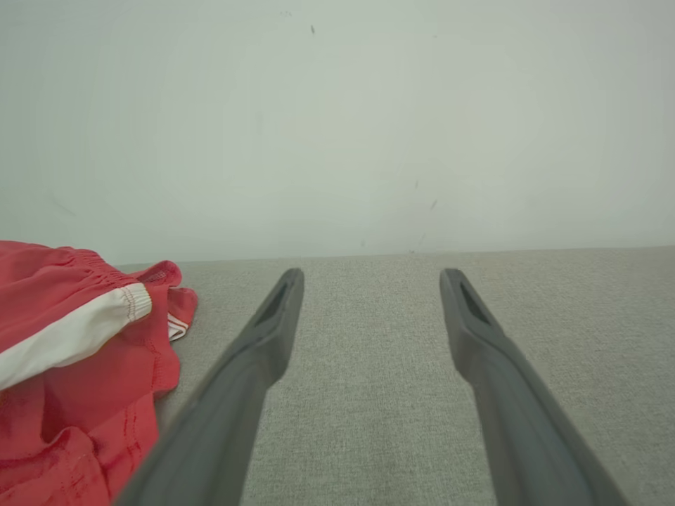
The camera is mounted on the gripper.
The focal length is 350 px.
Work out how far the surface at (509, 465) is from the surface at (530, 393). Tell me briefly.
=> ~1.3 centimeters
Work out how far the surface at (517, 54) is from the surface at (304, 457). Tell me briefly.
=> ~52.9 centimeters
Work out how far the surface at (348, 323) is from the surface at (329, 282). Tell me briefly.
=> ~7.2 centimeters
the surface at (517, 54) further from lens than the surface at (329, 282)
=> yes
Give the depth of the surface at (509, 465) relative to the camera. Answer in a sentence.
=> Its depth is about 5.9 centimeters.
As seen in the photo, which lies farther from the camera: the surface at (496, 382) or the surface at (304, 457)? Tell me briefly.
=> The surface at (304, 457).
